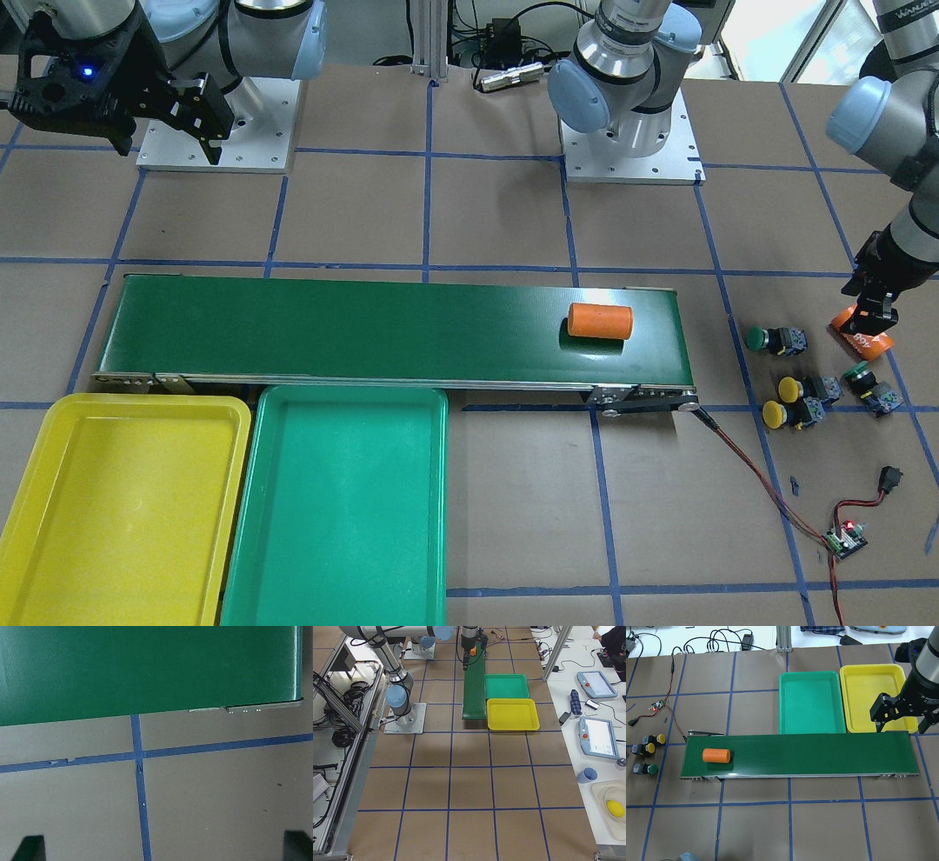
can u tell if the smooth dark-green conveyor belt @ (81, 642) is left or right of gripper -> Left.
how about the smooth dark-green conveyor belt @ (81, 642), up or down from the gripper's centerline in the gripper cam? -> Up.
how far do the fingers have to go forward to get to the smooth dark-green conveyor belt @ (81, 642)
No need to be exact. -> 9 inches.
